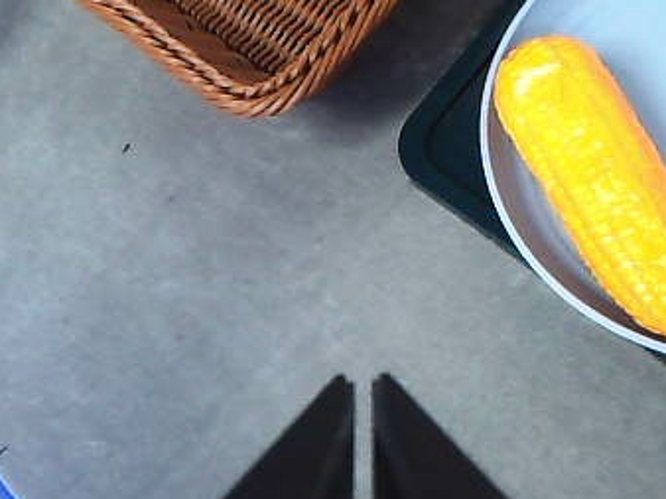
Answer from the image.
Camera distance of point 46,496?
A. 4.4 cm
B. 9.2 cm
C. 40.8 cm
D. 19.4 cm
C
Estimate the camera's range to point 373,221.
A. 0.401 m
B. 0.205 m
A
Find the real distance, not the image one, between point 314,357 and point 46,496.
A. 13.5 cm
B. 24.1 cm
A
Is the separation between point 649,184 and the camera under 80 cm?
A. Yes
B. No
A
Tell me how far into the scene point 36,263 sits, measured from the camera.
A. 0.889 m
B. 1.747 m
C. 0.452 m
C
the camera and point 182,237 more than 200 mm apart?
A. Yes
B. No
A
